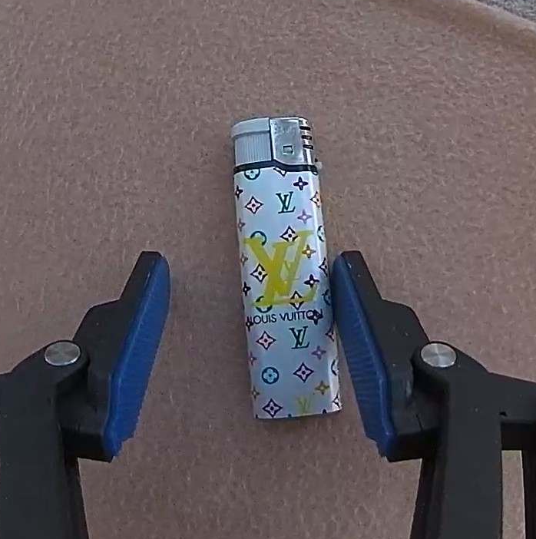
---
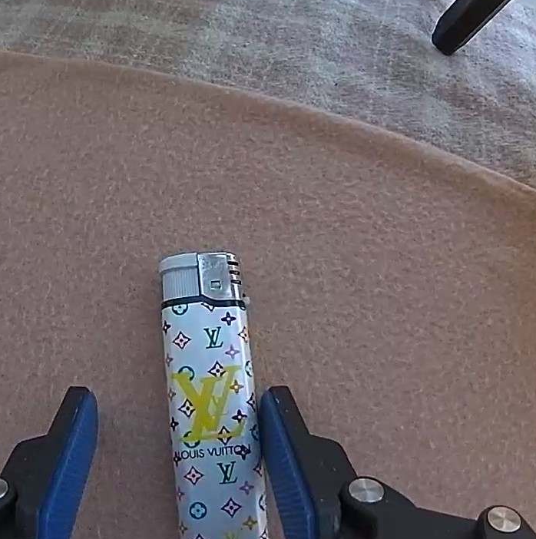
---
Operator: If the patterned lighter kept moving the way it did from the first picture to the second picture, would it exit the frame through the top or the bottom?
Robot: the bottom
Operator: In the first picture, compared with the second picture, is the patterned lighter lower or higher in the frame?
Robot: higher
